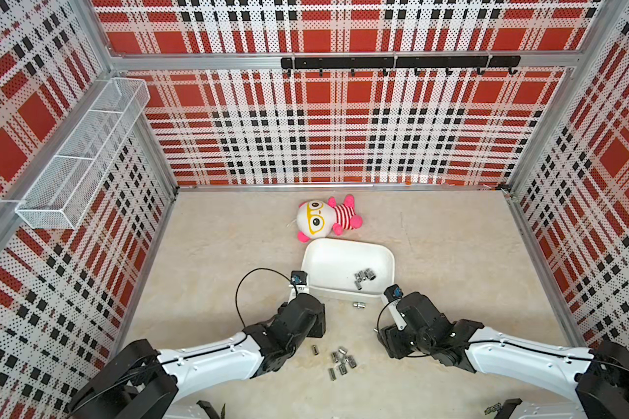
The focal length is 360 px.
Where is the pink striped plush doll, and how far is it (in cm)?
(316, 219), 105.3 cm
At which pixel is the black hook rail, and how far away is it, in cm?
(319, 64), 89.8 cm
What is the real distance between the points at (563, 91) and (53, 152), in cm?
122.2
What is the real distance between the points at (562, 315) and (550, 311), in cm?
5.2
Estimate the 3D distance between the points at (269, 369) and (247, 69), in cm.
74.8
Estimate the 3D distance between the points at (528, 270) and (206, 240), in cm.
94.7
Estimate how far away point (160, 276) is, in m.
1.028
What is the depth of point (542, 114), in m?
1.057
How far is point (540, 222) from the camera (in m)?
1.136
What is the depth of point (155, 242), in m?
1.152
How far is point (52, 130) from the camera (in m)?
0.745
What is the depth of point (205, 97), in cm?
101.7
